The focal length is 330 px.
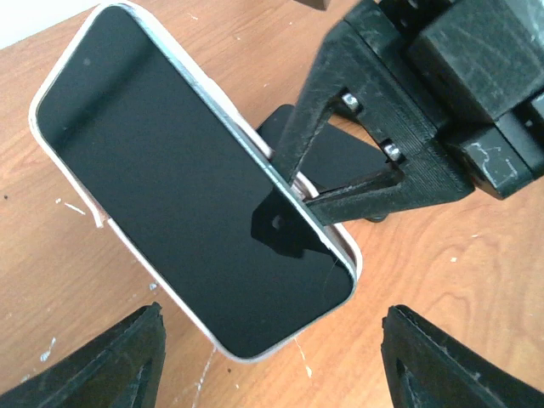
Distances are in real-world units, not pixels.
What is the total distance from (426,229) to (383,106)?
8.24 inches

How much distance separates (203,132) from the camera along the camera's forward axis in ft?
0.420

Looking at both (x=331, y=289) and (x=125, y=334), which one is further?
(x=331, y=289)

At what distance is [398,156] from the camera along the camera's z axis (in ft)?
0.349

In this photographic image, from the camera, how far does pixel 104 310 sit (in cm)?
24.1

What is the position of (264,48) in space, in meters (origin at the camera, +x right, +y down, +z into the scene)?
(-0.006, -0.197, 0.415)

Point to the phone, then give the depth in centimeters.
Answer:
(183, 178), 13.6 centimeters

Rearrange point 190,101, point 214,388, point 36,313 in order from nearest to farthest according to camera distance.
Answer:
point 190,101
point 214,388
point 36,313

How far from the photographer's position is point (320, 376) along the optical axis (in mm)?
220

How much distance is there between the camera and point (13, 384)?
215 mm

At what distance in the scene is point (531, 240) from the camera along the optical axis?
0.898 ft

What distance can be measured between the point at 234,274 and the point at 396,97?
0.091m

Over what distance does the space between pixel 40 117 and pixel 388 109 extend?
0.482ft

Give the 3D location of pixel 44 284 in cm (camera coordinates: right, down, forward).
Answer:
(-17.2, 6.1, 25.1)

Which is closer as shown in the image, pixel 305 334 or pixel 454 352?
pixel 454 352

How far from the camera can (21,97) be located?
1.189ft

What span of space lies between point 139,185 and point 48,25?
1.451 ft

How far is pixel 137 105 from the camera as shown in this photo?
13.4 cm
